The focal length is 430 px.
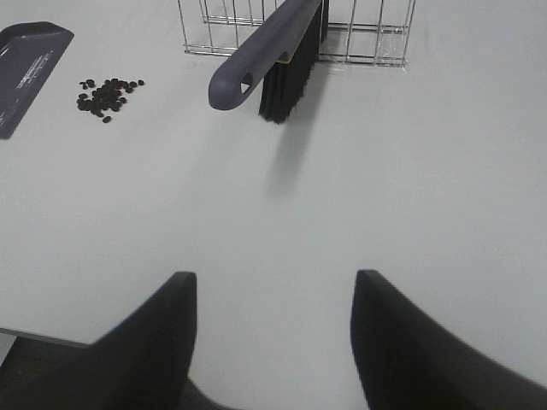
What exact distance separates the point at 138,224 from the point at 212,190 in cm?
8.0

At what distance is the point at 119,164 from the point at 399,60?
37.6 cm

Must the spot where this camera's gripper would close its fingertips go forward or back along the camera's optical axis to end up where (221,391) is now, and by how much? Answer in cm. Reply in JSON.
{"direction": "forward", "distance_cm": 20.3}

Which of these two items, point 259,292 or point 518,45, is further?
point 518,45

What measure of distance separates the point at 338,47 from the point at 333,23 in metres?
0.056

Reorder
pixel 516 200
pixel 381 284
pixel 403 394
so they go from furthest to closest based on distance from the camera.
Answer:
pixel 516 200, pixel 381 284, pixel 403 394

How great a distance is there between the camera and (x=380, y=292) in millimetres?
102

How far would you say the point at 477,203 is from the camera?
0.420m

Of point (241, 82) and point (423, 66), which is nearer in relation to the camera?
point (241, 82)

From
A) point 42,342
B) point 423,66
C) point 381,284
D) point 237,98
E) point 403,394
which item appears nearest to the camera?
point 403,394

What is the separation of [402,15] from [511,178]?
31.9 cm

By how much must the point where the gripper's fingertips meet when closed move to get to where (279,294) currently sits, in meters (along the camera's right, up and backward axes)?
(0.004, -0.059, -0.248)

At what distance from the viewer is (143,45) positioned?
61.1 centimetres

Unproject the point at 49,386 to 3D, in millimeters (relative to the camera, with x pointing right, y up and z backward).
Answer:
(-34, -30, -66)

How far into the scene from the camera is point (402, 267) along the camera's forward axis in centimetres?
38.0

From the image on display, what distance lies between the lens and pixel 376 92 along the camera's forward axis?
52.9cm

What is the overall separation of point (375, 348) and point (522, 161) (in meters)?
0.427

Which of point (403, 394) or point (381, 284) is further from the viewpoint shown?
point (381, 284)

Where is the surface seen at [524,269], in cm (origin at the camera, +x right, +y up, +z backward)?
(21.8, -6.9, -37.5)

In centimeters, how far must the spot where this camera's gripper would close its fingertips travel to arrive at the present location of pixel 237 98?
23.5

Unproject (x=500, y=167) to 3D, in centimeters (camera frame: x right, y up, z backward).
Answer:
(23.5, 2.3, -44.7)

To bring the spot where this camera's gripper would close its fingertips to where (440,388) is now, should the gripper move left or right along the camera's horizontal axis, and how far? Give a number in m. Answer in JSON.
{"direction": "right", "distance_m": 0.026}

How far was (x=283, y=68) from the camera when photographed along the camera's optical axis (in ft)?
1.510

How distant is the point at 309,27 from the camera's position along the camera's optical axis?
50.1 centimetres

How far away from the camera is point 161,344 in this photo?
8.5 centimetres

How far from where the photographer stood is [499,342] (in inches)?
13.33

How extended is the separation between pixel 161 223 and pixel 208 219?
0.045m
